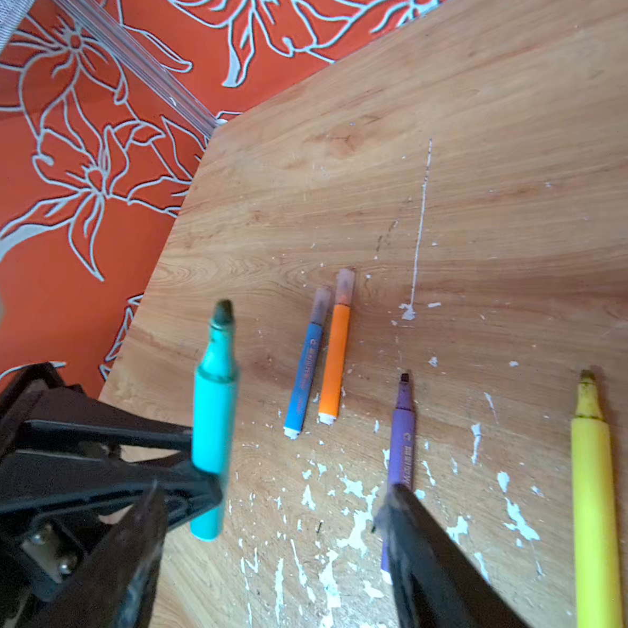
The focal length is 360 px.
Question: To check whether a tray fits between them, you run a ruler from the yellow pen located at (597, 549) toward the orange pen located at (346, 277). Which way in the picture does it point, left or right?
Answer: left

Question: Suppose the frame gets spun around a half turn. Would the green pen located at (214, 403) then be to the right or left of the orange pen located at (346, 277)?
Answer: right

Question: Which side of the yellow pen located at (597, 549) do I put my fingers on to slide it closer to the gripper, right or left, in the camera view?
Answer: right

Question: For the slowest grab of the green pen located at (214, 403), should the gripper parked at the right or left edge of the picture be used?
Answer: right

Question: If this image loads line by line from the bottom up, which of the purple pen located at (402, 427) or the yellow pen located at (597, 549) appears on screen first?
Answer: the yellow pen

